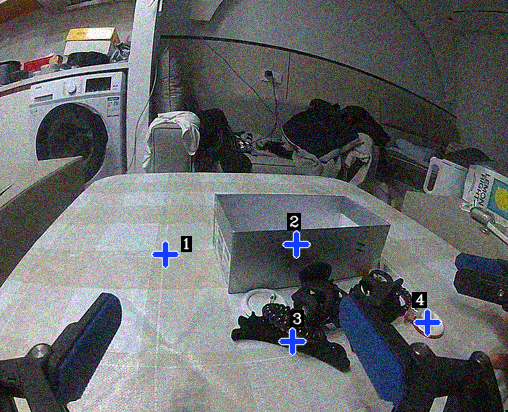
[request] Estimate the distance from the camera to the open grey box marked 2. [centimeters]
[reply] 22.6
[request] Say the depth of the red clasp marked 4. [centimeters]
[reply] 19.5
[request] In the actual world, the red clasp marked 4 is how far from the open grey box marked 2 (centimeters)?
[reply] 16.5
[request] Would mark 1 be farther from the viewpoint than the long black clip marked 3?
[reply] Yes
